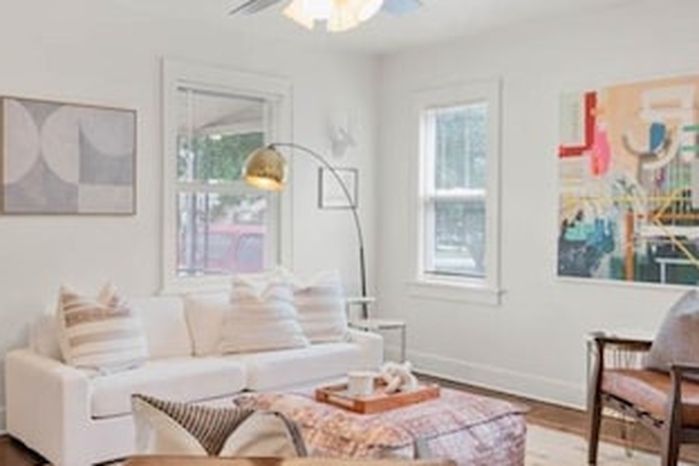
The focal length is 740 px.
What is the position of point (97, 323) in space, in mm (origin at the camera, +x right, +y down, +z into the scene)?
(-1287, 458, 3700)

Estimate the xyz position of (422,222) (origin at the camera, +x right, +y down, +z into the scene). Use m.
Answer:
(0.56, -0.08, 5.78)

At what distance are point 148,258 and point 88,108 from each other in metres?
1.00

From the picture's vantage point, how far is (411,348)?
585cm

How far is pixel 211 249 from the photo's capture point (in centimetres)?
504

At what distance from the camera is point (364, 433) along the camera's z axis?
279 centimetres

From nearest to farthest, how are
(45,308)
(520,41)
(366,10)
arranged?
1. (366,10)
2. (45,308)
3. (520,41)

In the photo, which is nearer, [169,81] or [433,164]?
[169,81]

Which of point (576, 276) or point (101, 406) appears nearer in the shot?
point (101, 406)

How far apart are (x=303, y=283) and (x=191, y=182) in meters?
1.04

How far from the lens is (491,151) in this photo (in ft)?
17.2

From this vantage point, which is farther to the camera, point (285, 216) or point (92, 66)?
point (285, 216)

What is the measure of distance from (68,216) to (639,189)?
338 centimetres

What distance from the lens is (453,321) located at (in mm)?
5530

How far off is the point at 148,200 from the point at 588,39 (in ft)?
9.74

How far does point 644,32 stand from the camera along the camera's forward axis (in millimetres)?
4481

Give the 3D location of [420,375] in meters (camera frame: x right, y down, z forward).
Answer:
(0.52, 1.06, 5.61)

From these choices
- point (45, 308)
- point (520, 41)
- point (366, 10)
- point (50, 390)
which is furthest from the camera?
point (520, 41)

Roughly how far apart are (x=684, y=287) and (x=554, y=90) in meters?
1.48

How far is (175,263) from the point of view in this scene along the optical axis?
4.76 m

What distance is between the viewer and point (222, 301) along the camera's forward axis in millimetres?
4492

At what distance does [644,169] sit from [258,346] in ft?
8.19

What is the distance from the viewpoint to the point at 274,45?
17.4ft
